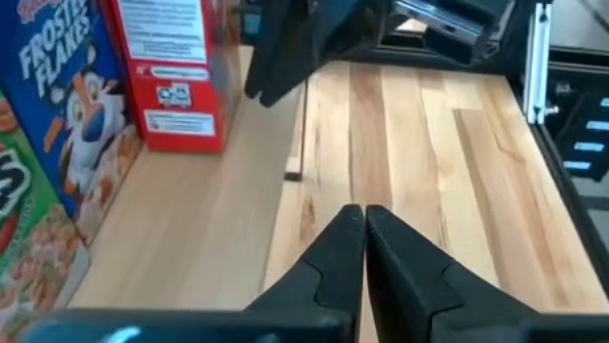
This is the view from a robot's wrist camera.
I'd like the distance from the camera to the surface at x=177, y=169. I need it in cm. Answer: That's 25.0cm.
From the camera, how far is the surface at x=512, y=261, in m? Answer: Its depth is about 0.385m.
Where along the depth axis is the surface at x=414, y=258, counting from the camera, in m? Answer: It's roughly 0.075m from the lens.
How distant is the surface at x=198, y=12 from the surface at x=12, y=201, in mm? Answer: roughly 109mm
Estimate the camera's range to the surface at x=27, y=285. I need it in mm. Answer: 164mm from the camera.
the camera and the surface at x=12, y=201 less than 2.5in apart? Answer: no
